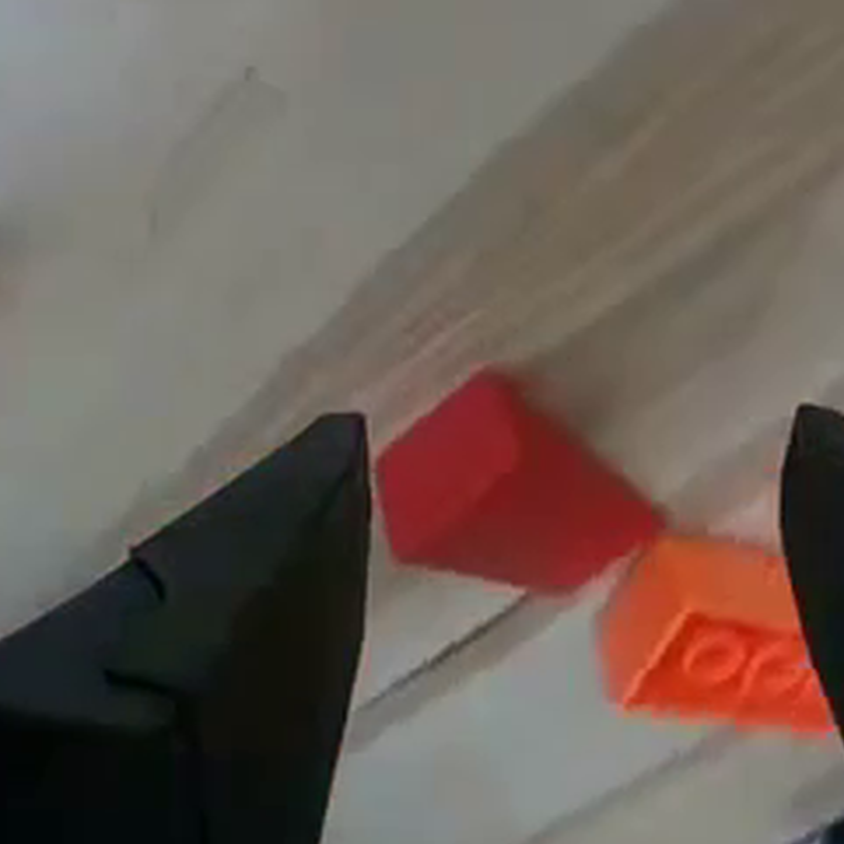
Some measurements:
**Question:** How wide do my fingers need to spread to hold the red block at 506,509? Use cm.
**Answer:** About 4 cm across.

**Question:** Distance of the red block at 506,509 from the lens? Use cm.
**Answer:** Somewhere near 22 cm.

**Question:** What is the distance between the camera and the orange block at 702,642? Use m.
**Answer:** 0.25 m from the camera.

